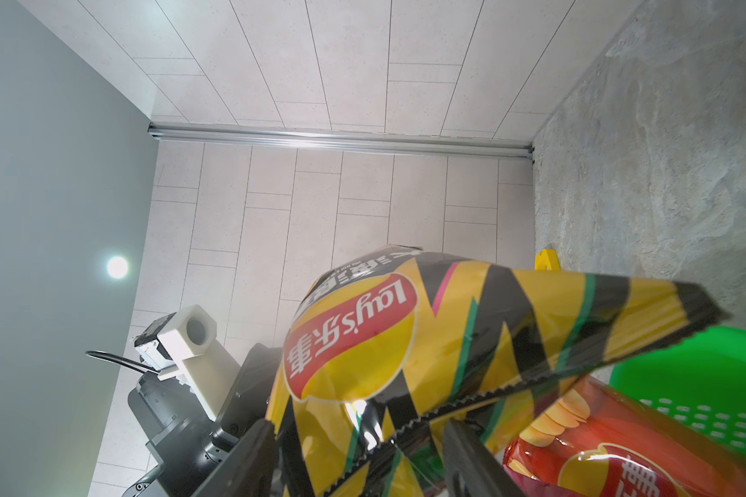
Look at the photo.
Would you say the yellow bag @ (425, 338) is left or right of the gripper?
Right.

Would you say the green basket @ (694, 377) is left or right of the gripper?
Right.

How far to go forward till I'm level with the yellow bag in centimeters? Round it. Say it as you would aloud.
One centimetre.

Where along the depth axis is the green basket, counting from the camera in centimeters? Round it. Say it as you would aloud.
Twenty-two centimetres.

